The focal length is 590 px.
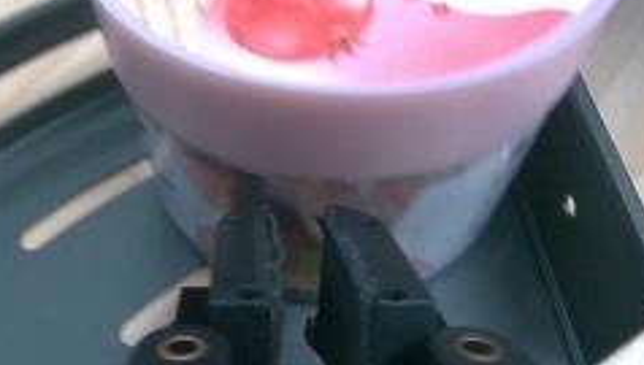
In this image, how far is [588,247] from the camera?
0.128 metres

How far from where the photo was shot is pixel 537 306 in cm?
14.2

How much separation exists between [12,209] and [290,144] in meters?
0.096

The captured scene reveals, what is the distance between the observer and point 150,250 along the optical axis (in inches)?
5.78

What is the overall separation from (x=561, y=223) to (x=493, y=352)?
7.3cm

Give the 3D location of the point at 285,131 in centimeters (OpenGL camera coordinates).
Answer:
(-0.6, 0.8, -9.7)

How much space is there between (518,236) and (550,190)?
0.053 ft

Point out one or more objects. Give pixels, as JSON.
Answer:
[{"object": "pink tub", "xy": [355, 63]}]

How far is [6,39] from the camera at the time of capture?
0.141m

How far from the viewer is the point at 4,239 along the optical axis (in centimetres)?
14.6

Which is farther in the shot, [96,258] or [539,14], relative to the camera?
[96,258]

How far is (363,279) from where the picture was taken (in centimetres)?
7.9

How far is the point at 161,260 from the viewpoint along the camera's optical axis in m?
0.145

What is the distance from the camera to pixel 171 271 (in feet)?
0.471

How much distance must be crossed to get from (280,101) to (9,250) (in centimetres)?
9.6

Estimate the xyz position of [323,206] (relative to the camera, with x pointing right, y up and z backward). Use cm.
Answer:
(0.0, -0.4, -9.9)

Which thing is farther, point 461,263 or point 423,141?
point 461,263

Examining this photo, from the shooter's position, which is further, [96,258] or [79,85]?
[79,85]
